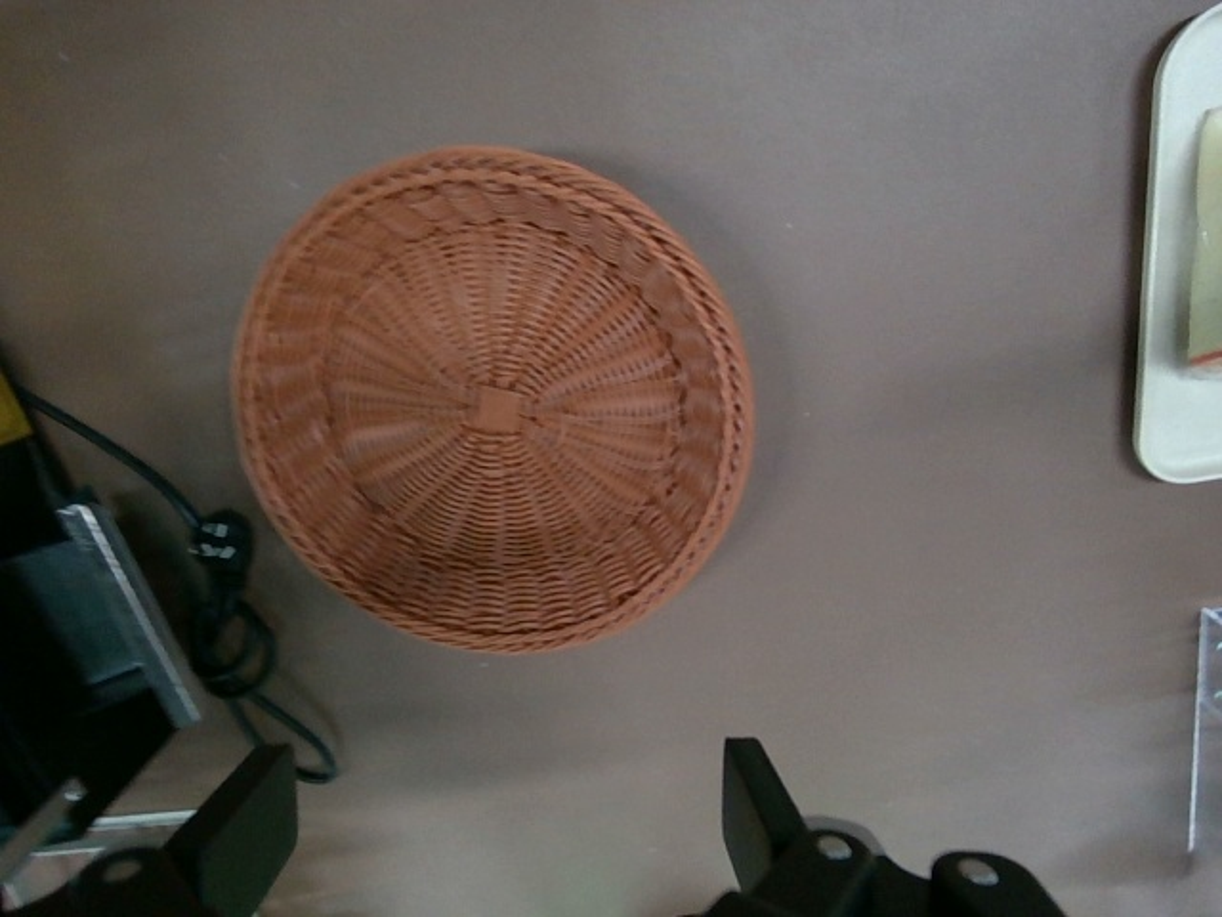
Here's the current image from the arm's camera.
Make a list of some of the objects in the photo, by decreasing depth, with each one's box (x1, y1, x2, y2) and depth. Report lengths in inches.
white rectangular tray: [1134, 6, 1222, 483], 17.8 in
brown wicker basket: [235, 147, 752, 653], 17.7 in

